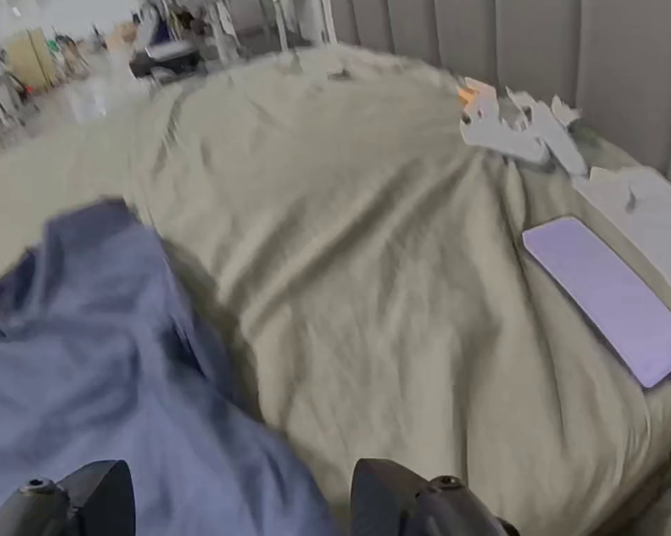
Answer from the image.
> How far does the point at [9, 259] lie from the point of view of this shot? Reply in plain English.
The point at [9, 259] has a depth from the camera of 0.375 m.
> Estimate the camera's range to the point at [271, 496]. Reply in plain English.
Seen from the camera, the point at [271, 496] lies at a depth of 0.166 m.
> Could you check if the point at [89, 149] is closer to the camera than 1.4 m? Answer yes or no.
Yes.
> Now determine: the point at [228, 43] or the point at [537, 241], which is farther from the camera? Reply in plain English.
Seen from the camera, of the point at [228, 43] and the point at [537, 241] the further one is the point at [228, 43].
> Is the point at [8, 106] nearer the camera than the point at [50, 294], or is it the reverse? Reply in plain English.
Of the point at [8, 106] and the point at [50, 294], the lower depth value goes to the point at [50, 294].
